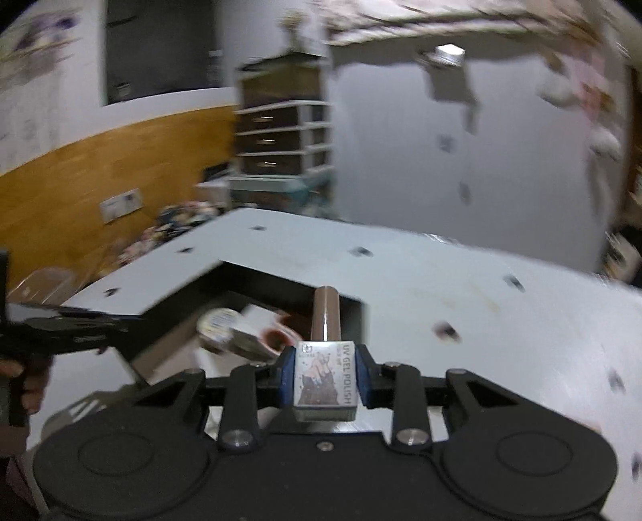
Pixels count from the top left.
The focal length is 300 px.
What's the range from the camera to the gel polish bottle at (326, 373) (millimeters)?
about 116 millimeters
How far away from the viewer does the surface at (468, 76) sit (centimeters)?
about 73.9 centimeters
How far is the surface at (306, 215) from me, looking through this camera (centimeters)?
about 112.1 centimeters
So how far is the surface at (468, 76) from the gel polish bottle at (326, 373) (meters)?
about 1.050 meters
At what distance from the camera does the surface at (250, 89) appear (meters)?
about 0.990 meters
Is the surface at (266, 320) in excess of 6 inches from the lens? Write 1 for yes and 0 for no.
1
